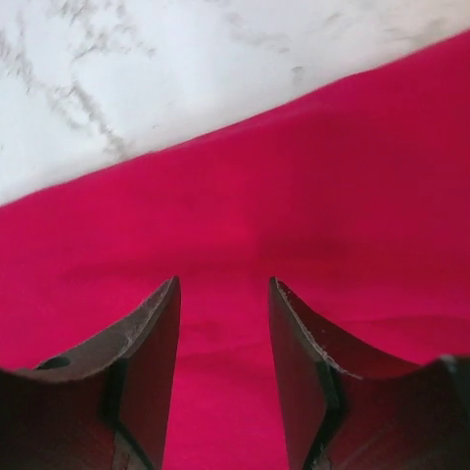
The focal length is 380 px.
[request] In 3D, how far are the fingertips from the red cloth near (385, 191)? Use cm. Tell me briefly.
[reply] About 9.4 centimeters from the red cloth.
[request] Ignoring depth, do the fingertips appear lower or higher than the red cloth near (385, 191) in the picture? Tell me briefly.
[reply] The fingertips are lower in the picture.
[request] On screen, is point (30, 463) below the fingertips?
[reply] Yes.
